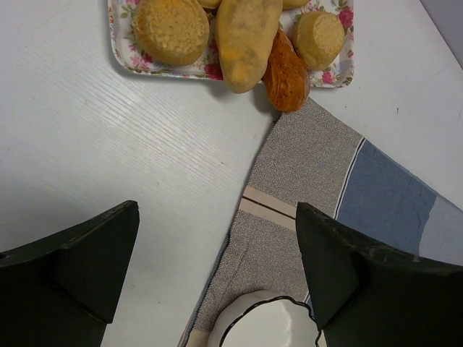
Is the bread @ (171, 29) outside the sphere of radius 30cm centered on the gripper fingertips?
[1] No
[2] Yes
[1] No

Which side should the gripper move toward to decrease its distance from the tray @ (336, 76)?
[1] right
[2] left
[1] right

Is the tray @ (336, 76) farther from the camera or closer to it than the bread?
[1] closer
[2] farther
[2] farther

